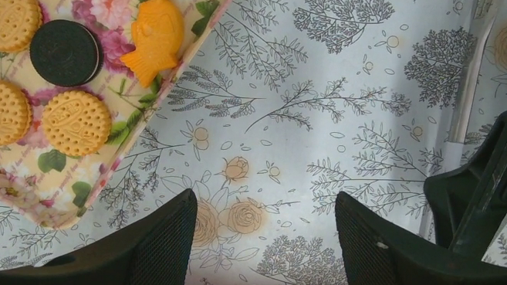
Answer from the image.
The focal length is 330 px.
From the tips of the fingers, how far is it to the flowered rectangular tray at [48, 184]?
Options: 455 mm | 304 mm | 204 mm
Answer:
204 mm
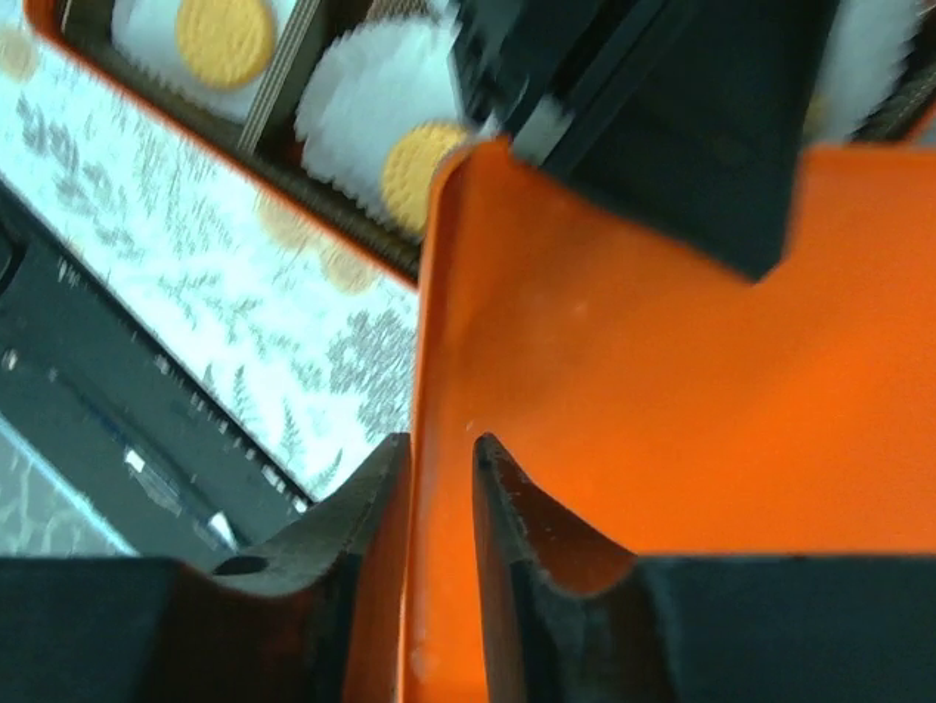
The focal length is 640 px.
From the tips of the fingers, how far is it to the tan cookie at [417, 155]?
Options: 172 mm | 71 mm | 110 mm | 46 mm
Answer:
172 mm
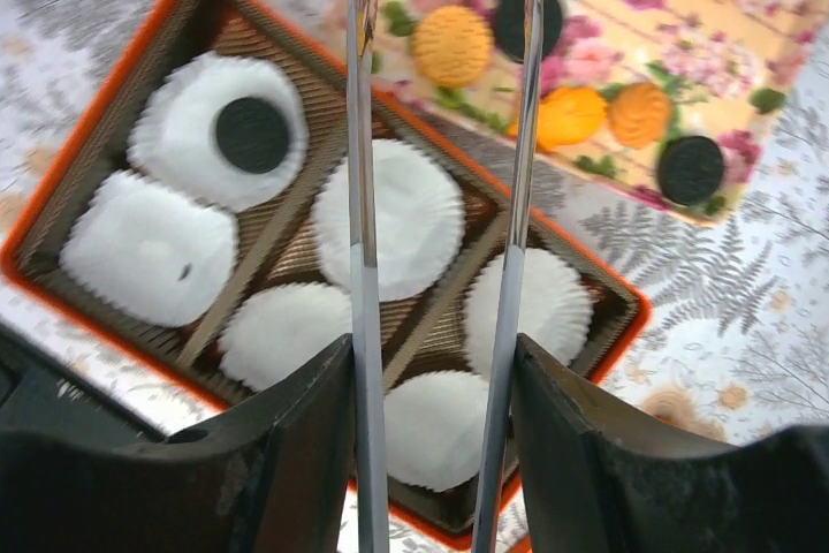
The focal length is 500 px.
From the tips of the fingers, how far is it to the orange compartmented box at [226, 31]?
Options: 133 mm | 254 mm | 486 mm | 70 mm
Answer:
254 mm
